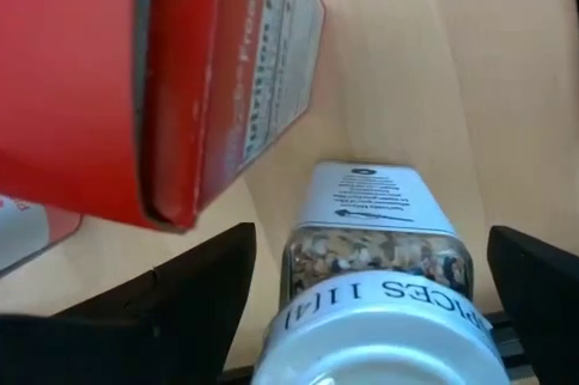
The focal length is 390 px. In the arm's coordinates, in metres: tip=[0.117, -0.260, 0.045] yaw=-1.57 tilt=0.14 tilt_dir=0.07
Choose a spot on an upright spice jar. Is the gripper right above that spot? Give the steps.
Upright spice jar: at (369, 260)
Going straight down, the gripper lands at: (370, 240)
Error right in the image ~ -0.003 m
Error up in the image ~ 0.008 m (measured parallel to the ground, though from here the point appears below the landing spot)
Image right, in the arm's axes = (cos(yaw), sin(yaw)) = (cos(-1.57), sin(-1.57)) = (0.001, -1.000)
Image up, in the arm's axes = (-sin(yaw), cos(yaw)) = (1.000, 0.001)
Move = error right * image right + error up * image up = -0.003 * (0.001, -1.000) + 0.008 * (1.000, 0.001) = (0.008, 0.003) m
Goal = tip + move = (0.117, -0.260) + (0.008, 0.003) = (0.125, -0.257) m
Distance to move = sqrt(0.008**2 + 0.003**2) = 0.009 m
Lined up (within 0.02 m)? 0.009 < 0.02, so yes
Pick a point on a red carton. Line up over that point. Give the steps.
Red carton: at (128, 74)
Going straight down, the gripper lands at: (370, 240)
Error right in the image ~ -0.027 m
Error up in the image ~ 0.043 m
Image right, in the arm's axes = (cos(yaw), sin(yaw)) = (cos(-1.57), sin(-1.57)) = (0.001, -1.000)
Image up, in the arm's axes = (-sin(yaw), cos(yaw)) = (1.000, 0.001)
Move = error right * image right + error up * image up = -0.027 * (0.001, -1.000) + 0.043 * (1.000, 0.001) = (0.043, 0.027) m
Goal = tip + move = (0.117, -0.260) + (0.043, 0.027) = (0.160, -0.233) m
Distance to move = sqrt(0.043**2 + 0.027**2) = 0.051 m
Lined up already (within 0.02 m)? 0.051 >= 0.02, so no
